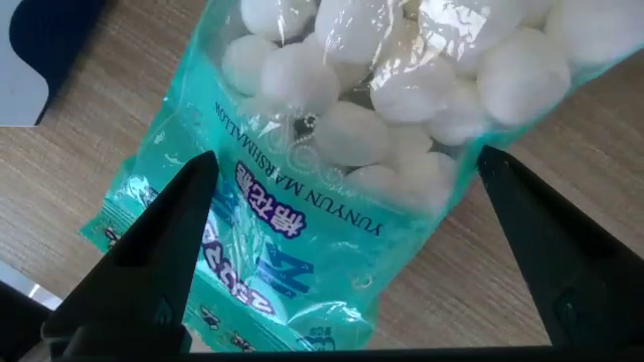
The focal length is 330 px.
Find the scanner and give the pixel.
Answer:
[20, 50]

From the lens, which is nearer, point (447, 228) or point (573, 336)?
point (573, 336)

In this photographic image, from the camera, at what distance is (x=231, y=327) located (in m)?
0.139

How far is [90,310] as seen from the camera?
64 millimetres

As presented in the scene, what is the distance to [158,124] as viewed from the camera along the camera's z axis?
0.131 m

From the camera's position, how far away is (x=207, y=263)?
13.4 centimetres

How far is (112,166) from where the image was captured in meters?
0.158

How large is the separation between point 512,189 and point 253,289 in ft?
0.316

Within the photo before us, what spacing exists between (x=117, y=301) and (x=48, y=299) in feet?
0.564

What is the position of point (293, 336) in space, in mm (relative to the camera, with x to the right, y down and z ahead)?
(-11, 61, 128)

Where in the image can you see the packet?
(332, 141)

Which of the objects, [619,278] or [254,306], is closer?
[619,278]

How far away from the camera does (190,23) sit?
5.37 inches

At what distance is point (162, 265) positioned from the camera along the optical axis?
0.075m

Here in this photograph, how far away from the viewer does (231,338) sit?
140 millimetres

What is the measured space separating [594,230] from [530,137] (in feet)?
0.201

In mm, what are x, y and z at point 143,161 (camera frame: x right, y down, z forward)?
(-72, -8, 130)

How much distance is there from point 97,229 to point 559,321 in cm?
17.2
